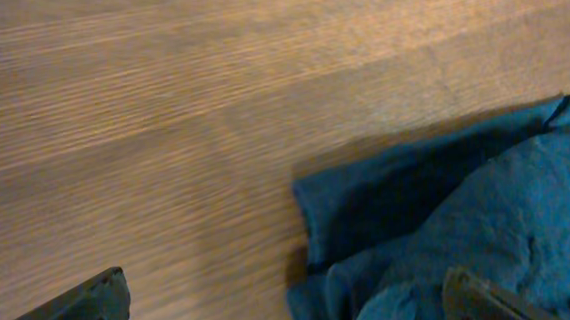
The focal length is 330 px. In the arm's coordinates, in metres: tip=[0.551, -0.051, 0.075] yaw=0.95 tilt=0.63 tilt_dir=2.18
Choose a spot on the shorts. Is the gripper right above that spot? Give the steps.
Shorts: pixel (447, 238)
Where the gripper would land: (249, 250)
Gap right in the picture ~ 0.085 m
Gap up in the picture ~ 0.009 m
Picture right, in the arm's axes = (cos(yaw), sin(yaw)) = (cos(0.95), sin(0.95)) = (0.582, 0.813)
Picture up, in the arm's axes = (-sin(yaw), cos(yaw)) = (-0.813, 0.582)
Move = gap right * picture right + gap up * picture up = 0.085 * (0.582, 0.813) + 0.009 * (-0.813, 0.582) = (0.042, 0.074) m
Target = tip + move = (0.551, -0.051) + (0.042, 0.074) = (0.593, 0.023) m
Distance to move = sqrt(0.042**2 + 0.074**2) = 0.085 m
Lined up (within 0.02 m)? 0.085 >= 0.02, so no
